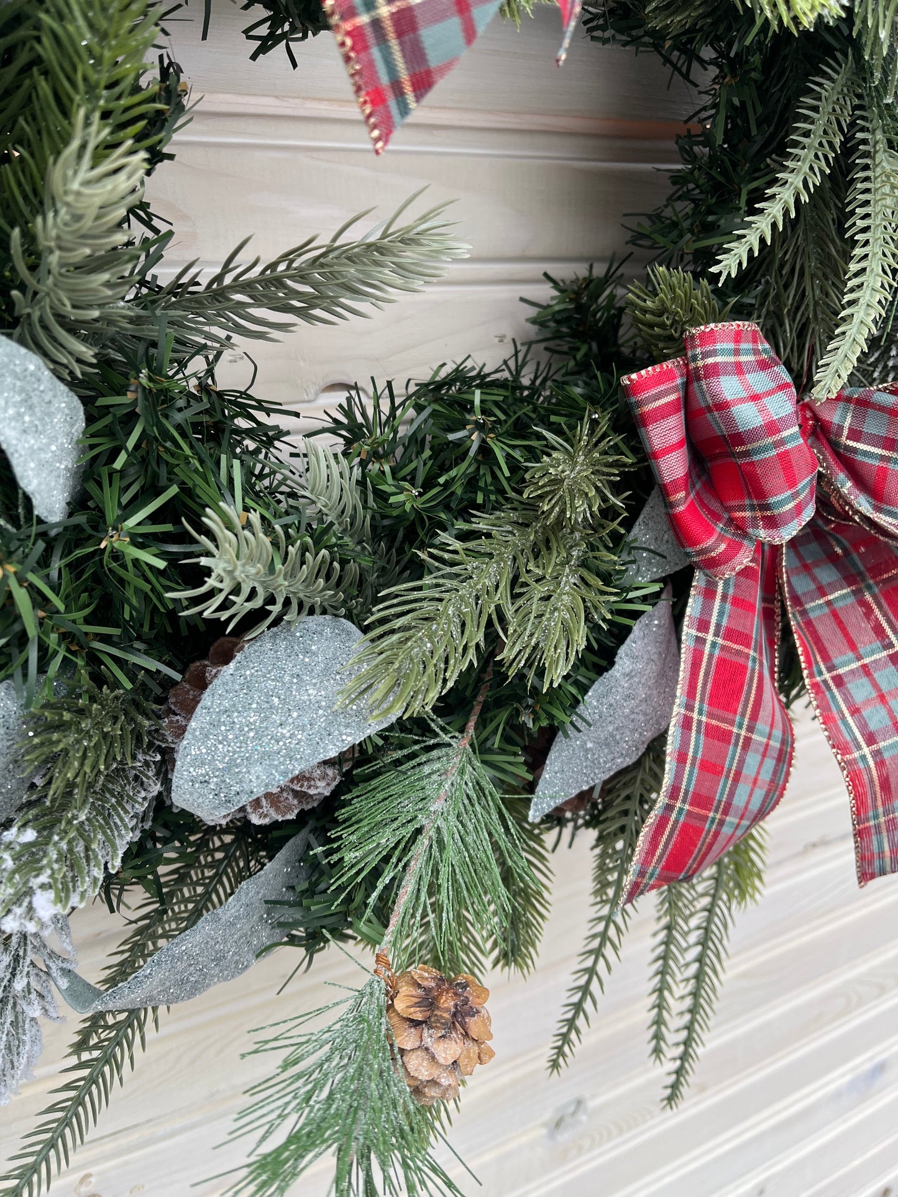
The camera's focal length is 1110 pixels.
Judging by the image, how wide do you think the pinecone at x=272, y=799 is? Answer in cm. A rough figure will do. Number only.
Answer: 6
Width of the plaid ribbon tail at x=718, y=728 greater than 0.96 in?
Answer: yes
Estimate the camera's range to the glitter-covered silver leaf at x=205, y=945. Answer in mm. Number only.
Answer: 336
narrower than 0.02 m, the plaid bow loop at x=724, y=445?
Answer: no
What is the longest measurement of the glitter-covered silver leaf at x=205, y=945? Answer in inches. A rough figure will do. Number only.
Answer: 3
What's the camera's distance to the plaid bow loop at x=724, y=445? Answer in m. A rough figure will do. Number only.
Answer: 0.37
